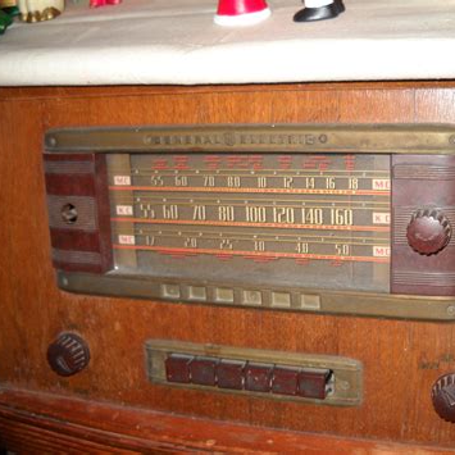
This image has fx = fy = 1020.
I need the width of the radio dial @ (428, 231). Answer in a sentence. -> The width of the radio dial @ (428, 231) is 2.9 centimetres.
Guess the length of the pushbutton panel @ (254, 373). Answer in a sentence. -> Measured end to end, the pushbutton panel @ (254, 373) is approximately 14.6 centimetres.
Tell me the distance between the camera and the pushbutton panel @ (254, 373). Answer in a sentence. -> Seen from the camera, the pushbutton panel @ (254, 373) lies at a depth of 69.9 centimetres.
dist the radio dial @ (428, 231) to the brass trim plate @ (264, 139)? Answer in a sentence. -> The distance from the radio dial @ (428, 231) to the brass trim plate @ (264, 139) is 12.4 centimetres.
